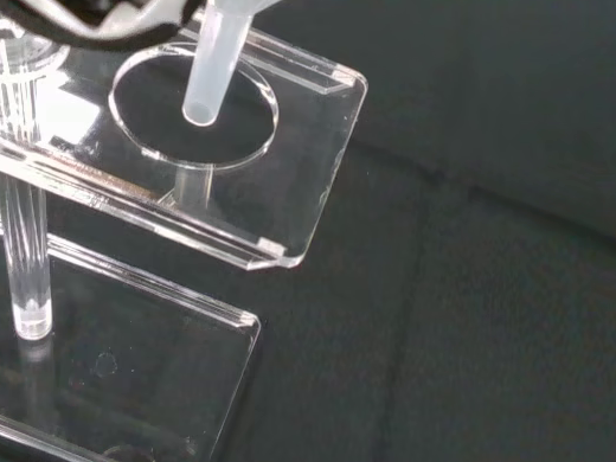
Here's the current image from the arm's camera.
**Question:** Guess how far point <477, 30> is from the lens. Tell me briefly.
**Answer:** Maybe 56.8 cm.

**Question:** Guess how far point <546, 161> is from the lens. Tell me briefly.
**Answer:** Maybe 50.4 cm.

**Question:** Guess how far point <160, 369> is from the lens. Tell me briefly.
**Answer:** Maybe 34.6 cm.

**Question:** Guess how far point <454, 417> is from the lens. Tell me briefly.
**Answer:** Maybe 37.5 cm.

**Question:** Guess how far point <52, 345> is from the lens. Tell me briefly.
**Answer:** Maybe 33.8 cm.

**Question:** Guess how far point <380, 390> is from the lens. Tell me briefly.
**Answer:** Maybe 37.2 cm.

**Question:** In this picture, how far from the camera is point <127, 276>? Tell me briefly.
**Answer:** Somewhere near 36.7 cm.

